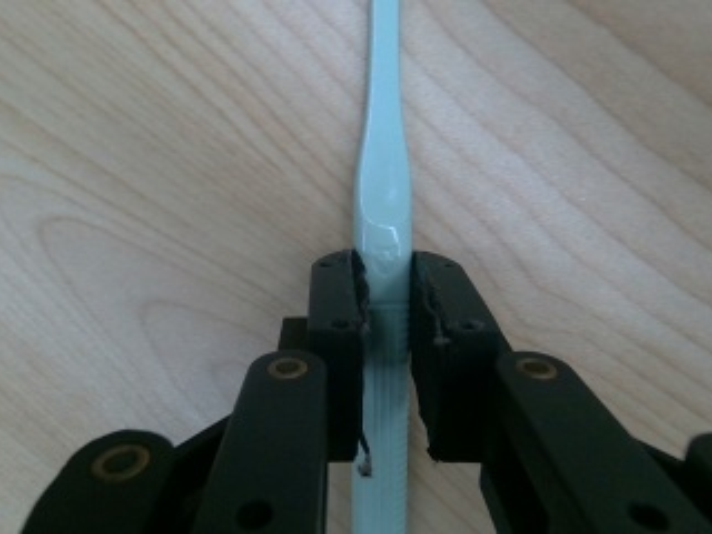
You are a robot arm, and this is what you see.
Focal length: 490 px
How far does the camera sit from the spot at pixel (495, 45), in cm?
Estimated at 10.4 cm.

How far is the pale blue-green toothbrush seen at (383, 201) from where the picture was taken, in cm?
Estimated at 9.3 cm.

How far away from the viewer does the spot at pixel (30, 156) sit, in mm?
105 mm, roughly.

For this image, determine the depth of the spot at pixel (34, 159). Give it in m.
0.105 m from the camera.

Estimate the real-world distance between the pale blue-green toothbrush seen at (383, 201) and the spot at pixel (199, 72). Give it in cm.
Close to 5.0 cm.

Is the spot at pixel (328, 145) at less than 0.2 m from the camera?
yes

